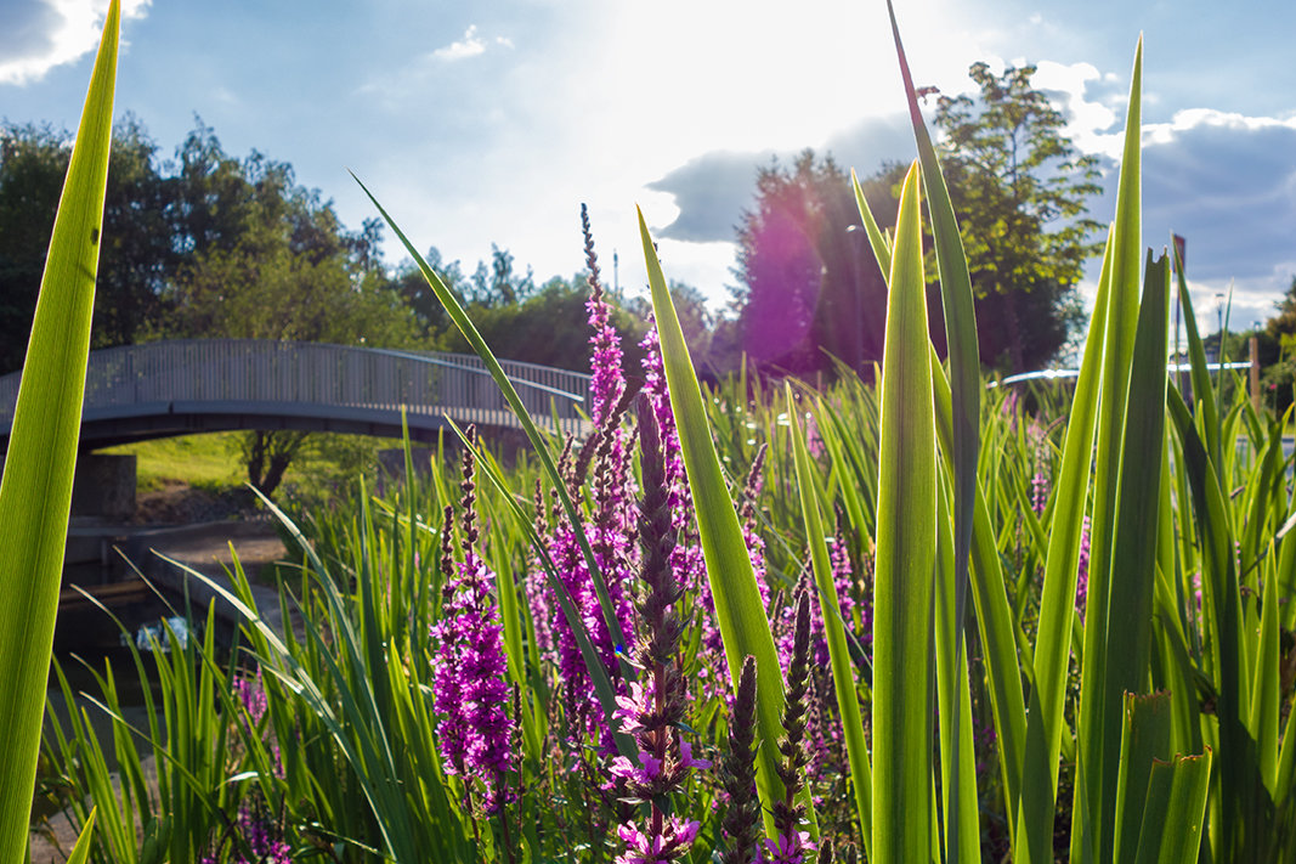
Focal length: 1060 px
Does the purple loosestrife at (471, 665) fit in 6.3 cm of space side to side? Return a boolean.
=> True
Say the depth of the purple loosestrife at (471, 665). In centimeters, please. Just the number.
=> 71.8
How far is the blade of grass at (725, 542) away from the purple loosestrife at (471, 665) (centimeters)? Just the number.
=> 19.9
